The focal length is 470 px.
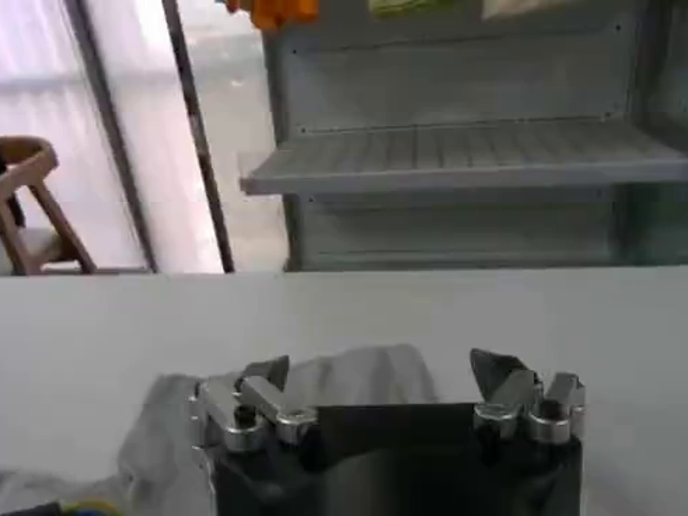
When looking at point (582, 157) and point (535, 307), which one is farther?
point (582, 157)

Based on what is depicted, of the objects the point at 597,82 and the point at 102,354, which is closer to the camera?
the point at 102,354

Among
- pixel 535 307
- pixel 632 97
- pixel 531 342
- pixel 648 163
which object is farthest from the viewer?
pixel 632 97

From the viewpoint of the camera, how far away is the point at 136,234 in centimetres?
185.0

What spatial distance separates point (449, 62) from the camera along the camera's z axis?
1.17 m

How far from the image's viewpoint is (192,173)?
5.559 feet

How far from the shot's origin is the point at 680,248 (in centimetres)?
98.7

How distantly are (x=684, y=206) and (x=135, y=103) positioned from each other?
1.66 metres

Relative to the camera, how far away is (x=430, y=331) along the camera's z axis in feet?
1.10

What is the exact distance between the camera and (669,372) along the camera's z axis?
0.27 m

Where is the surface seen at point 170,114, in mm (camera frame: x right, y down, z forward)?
(-590, -488, 1622)

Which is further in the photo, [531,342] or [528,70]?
[528,70]

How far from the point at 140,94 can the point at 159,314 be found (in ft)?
4.78

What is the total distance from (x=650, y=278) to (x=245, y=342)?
33.2cm

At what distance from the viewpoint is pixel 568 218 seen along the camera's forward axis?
123.7cm

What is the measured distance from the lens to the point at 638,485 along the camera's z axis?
207mm

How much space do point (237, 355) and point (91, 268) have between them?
1.43 metres

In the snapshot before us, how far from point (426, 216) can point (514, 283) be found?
3.089ft

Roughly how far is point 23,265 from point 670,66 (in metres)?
1.70

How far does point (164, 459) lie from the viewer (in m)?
0.26

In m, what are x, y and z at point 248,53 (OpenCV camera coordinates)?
(-0.293, -0.629, 1.461)

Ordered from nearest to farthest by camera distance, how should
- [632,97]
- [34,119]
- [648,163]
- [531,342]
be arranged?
[531,342], [648,163], [632,97], [34,119]

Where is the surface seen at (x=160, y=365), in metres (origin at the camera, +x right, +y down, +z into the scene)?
(-0.130, 0.076, 0.335)
